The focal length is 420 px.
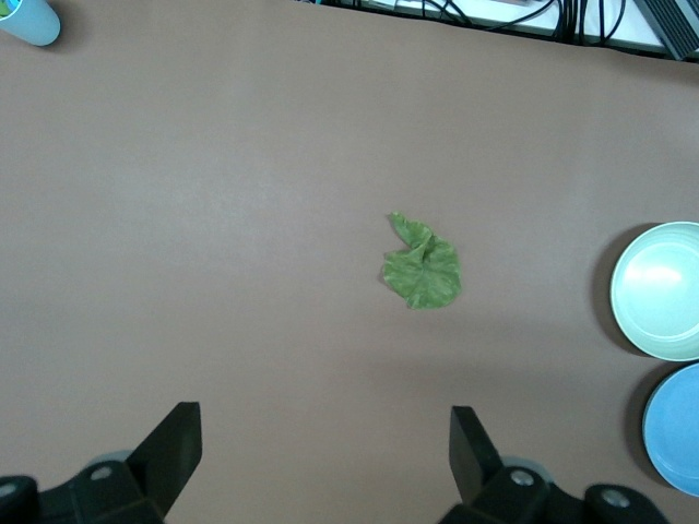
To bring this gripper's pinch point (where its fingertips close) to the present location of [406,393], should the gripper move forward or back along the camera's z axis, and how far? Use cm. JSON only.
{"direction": "forward", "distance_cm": 45.3}

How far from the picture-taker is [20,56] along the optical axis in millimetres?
604

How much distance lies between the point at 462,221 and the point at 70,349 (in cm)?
60.0

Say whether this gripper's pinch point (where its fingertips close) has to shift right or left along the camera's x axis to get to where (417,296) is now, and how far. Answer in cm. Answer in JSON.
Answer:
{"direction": "right", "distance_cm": 10.3}

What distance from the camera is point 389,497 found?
619 mm

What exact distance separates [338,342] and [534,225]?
1.094 ft

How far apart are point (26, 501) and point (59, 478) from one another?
674 mm

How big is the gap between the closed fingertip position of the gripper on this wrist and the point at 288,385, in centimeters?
47.2

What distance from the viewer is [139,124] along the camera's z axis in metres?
0.607

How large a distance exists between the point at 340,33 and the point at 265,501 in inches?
27.26

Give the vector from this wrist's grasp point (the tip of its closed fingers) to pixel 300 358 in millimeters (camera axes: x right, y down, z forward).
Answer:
(-65, 71, 451)

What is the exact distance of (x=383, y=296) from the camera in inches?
24.22

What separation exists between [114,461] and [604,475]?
72.1 centimetres

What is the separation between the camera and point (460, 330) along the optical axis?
0.617m

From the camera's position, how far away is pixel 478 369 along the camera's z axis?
0.618 meters

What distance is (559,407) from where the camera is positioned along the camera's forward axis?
2.036 ft

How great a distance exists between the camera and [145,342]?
0.612 metres

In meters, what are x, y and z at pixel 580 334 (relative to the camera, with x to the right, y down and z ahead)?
(0.335, 0.100, 0.619)

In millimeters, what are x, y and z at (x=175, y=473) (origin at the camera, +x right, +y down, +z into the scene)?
(-55, 64, 130)

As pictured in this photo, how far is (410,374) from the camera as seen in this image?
0.617 metres

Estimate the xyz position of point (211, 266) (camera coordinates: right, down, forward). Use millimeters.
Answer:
(-205, 0, 611)

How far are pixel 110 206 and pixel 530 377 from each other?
0.660 m
